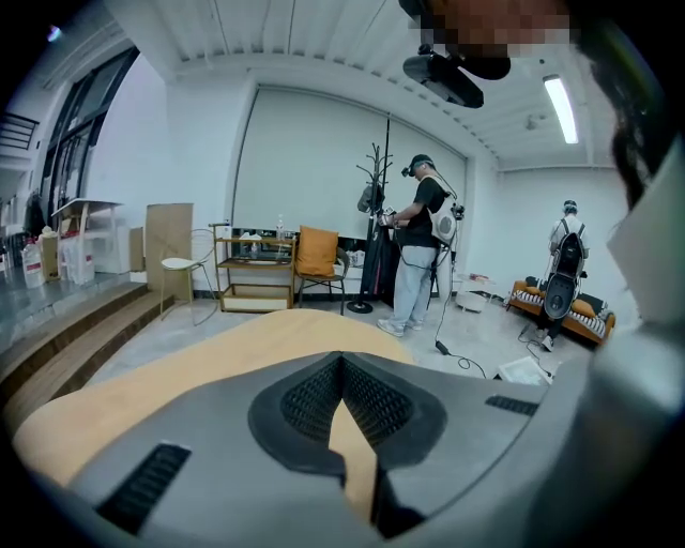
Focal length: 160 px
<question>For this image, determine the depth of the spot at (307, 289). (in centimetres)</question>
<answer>175.1 cm.</answer>
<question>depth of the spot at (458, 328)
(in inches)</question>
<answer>57.2 in.</answer>
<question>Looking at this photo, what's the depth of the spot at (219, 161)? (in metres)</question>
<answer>1.172 m.</answer>
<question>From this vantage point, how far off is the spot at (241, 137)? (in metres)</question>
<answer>1.262 m.</answer>
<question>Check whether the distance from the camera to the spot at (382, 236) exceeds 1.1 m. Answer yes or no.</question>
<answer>Yes.</answer>
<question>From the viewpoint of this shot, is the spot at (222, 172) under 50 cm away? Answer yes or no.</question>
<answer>No.</answer>
